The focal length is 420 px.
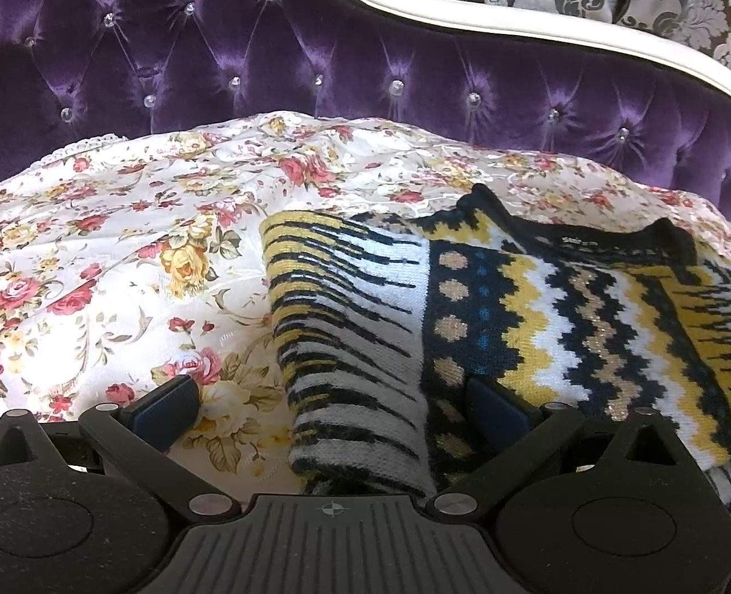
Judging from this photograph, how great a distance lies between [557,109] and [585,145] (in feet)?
0.172

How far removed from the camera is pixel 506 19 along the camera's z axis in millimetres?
388

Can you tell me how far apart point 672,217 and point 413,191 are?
28.4 cm

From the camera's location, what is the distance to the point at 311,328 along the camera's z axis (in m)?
0.129

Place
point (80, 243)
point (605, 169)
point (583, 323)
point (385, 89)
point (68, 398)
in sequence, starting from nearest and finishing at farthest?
point (68, 398) < point (583, 323) < point (80, 243) < point (605, 169) < point (385, 89)

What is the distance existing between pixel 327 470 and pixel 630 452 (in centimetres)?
6.9

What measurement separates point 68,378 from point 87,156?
0.256 m

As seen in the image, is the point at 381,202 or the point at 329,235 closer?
the point at 329,235

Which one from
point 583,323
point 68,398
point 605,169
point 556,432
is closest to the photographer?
point 556,432

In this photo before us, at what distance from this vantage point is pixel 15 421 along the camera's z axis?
6.9 centimetres

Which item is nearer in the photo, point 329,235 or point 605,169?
point 329,235

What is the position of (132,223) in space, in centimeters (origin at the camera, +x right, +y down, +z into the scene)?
(-13.8, -4.4, 21.7)

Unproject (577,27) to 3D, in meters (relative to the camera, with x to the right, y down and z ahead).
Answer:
(0.260, -0.315, 0.371)

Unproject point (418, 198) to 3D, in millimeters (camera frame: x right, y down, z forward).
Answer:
(36, -67, 277)

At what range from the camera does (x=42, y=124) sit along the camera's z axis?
32.9 cm

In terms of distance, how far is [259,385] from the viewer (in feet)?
0.449

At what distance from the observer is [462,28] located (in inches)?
15.69

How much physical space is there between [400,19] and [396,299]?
406 mm

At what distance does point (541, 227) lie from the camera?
0.249 m

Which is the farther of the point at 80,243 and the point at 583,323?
the point at 80,243

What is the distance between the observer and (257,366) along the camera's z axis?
0.144 metres

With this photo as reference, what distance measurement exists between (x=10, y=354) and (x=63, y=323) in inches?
1.01

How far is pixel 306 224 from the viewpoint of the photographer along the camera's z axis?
0.580ft
